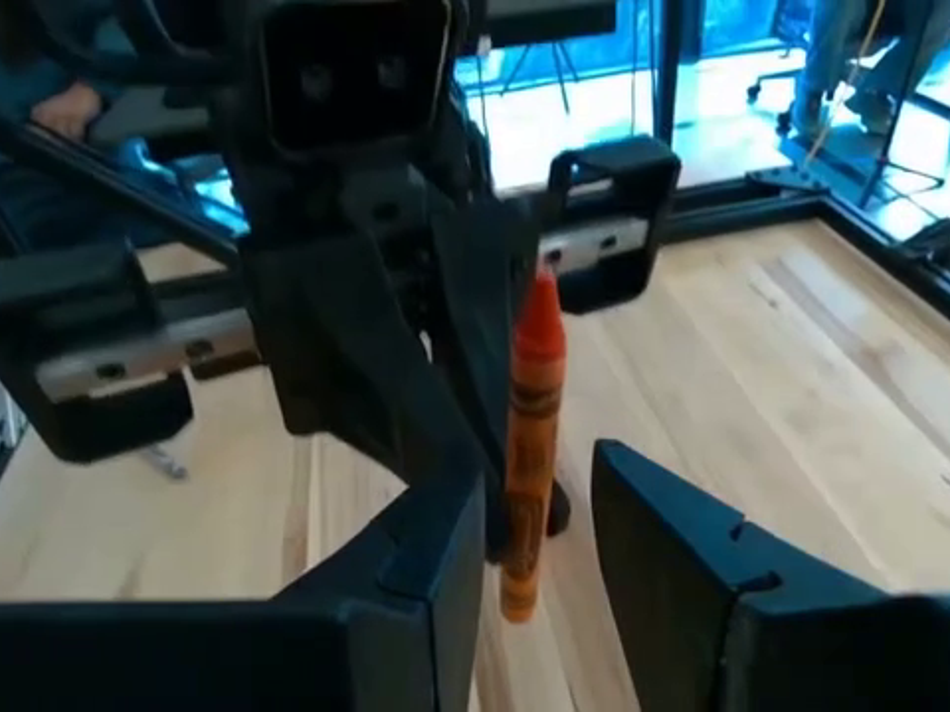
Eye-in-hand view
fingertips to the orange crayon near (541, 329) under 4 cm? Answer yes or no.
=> yes
